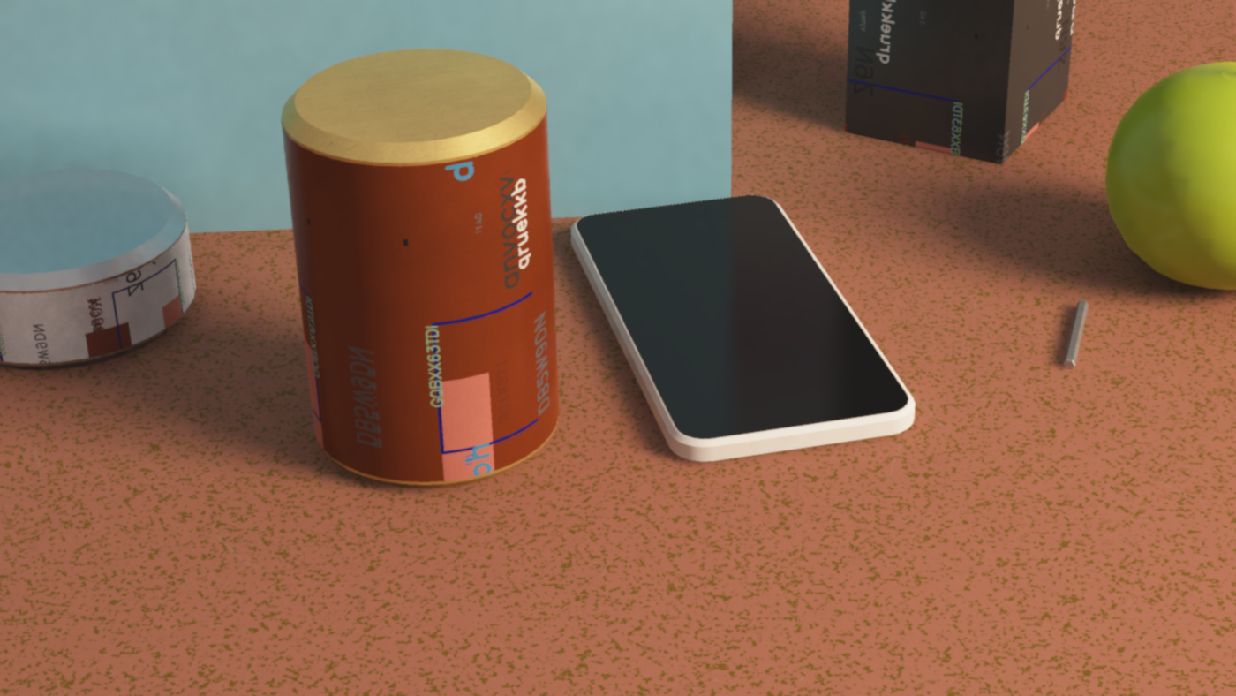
Please check if the can at [425, 264]'s width goes beyond 10 cm. Reply YES or NO.
Answer:
NO
Whats the length of the can at [425, 264]
Answer in centimetres.
Answer:
12.6 cm
Which object has the greater depth, the can at [425, 264] or the phone at [737, 330]?
Answer:
the phone
